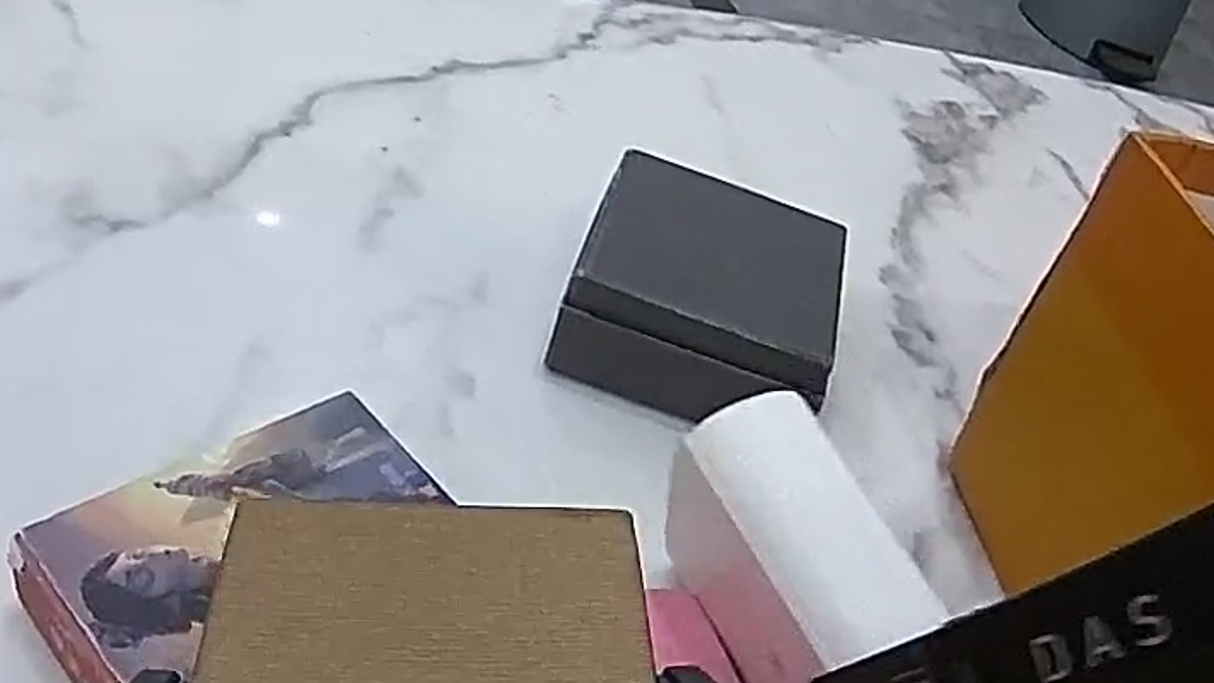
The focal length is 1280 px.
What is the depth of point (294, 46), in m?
0.447
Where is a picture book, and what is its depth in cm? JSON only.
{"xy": [163, 555], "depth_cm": 24.9}
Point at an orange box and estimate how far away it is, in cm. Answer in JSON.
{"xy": [1165, 448], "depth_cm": 25.6}
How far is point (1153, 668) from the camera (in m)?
0.124
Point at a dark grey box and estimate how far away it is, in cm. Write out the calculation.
Position in the image: (699, 289)
Edge pixels: (579, 256), (835, 351)
Size in the image = sqrt((835 - 579)^2 + (351 - 256)^2) = 273 px
Actual size ≈ 7.2 cm
Distance = focal length * actual size / size in the image = 1280 * 7.2 / 273 = 33.8 cm
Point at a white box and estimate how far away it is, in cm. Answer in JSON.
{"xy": [806, 533], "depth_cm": 24.1}
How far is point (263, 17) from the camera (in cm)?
45.9
